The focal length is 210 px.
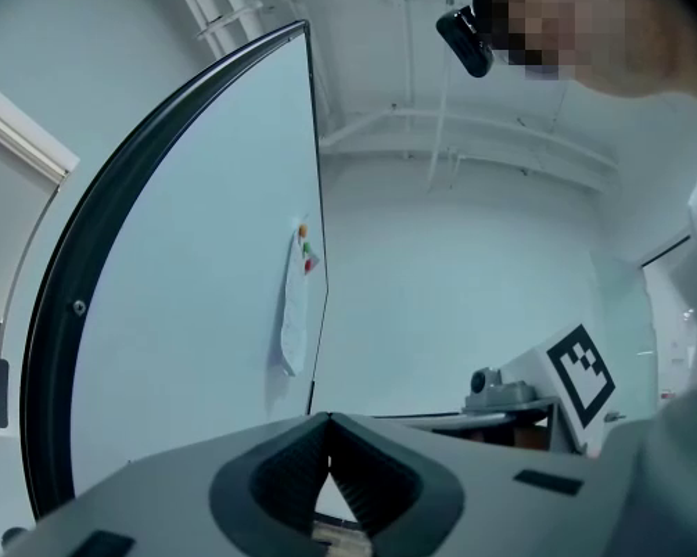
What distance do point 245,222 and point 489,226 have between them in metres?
2.250

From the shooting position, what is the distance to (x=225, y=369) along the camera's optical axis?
165mm

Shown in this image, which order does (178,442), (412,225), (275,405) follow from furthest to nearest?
(412,225)
(275,405)
(178,442)

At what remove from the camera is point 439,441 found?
6.4 cm

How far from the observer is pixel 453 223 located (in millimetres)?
1891

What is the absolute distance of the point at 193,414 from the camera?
0.113 m

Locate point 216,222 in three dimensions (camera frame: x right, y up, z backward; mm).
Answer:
(-97, 45, -139)

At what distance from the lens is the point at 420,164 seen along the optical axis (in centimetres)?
233.3

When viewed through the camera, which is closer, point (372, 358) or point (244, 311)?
point (244, 311)

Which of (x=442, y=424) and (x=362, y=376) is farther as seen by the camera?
(x=362, y=376)

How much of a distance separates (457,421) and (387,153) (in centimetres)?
286.4

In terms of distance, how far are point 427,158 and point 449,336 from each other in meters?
2.100

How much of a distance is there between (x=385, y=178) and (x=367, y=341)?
70.07 inches

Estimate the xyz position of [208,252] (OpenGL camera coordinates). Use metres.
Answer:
(-0.100, 0.021, -0.133)

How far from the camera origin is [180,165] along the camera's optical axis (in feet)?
0.305

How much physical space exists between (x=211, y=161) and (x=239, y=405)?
0.795 feet

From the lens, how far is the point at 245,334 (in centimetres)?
20.9

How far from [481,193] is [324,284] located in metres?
2.042

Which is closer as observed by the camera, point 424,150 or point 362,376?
point 362,376

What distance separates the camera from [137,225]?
71mm

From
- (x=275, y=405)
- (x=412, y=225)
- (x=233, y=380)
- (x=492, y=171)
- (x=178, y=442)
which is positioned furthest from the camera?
(x=492, y=171)

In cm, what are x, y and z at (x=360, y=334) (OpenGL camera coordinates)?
(9.6, -41.1, -150.1)

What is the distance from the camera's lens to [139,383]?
6.9 centimetres
